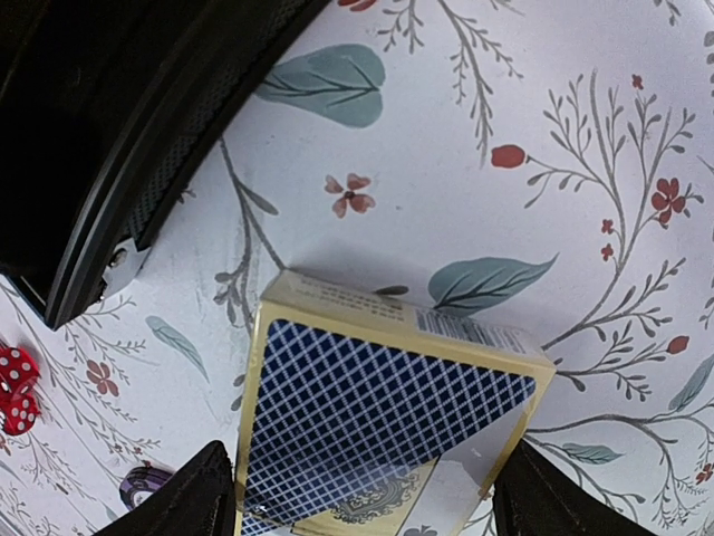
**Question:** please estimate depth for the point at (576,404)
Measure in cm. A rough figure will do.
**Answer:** 10

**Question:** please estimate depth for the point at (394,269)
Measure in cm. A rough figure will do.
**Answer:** 9

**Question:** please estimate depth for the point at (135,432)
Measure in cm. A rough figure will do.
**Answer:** 11

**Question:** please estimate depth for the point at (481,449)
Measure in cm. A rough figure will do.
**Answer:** 8

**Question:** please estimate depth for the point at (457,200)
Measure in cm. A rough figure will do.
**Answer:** 8

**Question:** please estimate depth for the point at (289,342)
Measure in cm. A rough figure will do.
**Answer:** 7

